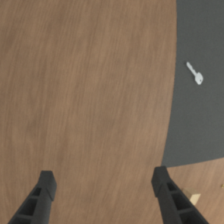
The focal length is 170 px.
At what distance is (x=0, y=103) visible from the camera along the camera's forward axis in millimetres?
192

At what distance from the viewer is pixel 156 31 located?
247 millimetres

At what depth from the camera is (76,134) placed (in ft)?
0.762

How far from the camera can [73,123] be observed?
0.229 meters

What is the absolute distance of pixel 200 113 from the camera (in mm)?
302

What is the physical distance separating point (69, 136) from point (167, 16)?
25.4 centimetres

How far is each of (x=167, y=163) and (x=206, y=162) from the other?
0.123 m

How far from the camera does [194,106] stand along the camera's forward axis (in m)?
0.294

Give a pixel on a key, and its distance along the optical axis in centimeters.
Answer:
(196,75), 28.1 centimeters

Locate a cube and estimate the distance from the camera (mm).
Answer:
(192,194), 298 mm

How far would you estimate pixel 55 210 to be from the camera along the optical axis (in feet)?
0.790

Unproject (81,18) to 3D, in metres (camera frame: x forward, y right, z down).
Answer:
(0.208, -0.041, -0.131)

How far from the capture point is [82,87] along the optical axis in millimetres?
225

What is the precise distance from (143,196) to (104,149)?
0.445ft

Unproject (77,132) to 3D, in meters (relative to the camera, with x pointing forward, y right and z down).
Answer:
(0.232, -0.048, 0.028)
